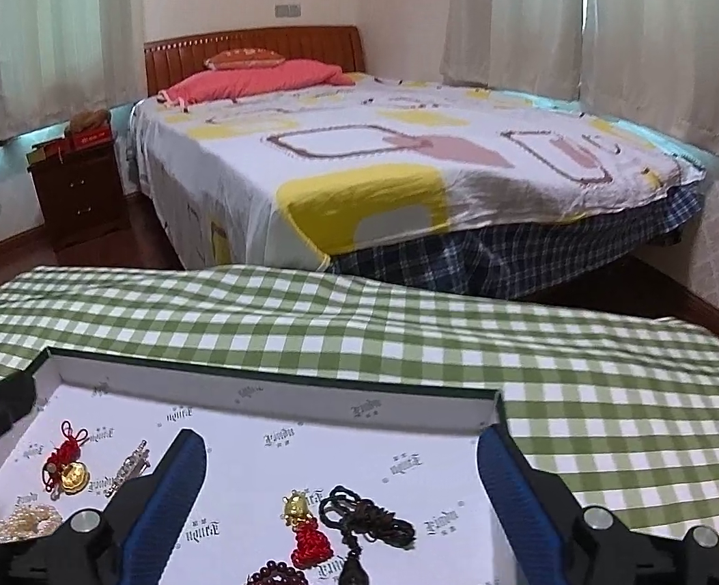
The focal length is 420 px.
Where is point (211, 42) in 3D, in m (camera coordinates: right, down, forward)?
(-0.814, -1.447, 1.967)

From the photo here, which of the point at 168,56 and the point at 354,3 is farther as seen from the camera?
the point at 354,3

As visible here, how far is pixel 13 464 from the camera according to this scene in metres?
0.196

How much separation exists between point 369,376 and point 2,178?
8.105 ft

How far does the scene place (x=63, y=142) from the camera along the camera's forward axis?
5.065 ft

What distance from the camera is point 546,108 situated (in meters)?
1.405

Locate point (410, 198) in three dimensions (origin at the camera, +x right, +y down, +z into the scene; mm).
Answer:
(61, -111, 484)

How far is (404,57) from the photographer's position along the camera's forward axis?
2.176 metres

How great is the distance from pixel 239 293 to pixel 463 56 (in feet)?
6.087

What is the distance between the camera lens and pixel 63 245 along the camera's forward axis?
5.629 feet

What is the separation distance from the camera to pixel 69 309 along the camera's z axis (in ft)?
1.146

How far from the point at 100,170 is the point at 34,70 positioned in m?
0.747

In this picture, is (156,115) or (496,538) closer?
(496,538)

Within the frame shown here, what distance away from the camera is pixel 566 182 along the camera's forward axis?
26.91 inches

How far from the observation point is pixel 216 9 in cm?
193.1

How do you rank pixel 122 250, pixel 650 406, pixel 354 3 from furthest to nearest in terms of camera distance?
pixel 354 3 → pixel 122 250 → pixel 650 406

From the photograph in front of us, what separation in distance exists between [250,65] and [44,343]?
1.944 m

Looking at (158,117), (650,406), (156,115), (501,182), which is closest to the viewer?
(650,406)

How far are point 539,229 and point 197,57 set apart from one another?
2154 mm

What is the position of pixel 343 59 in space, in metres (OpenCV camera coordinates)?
(-0.089, -1.525, 2.434)

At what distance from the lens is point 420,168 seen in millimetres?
503

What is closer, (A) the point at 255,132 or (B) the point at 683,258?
(A) the point at 255,132

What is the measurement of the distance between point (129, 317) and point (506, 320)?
0.348 m
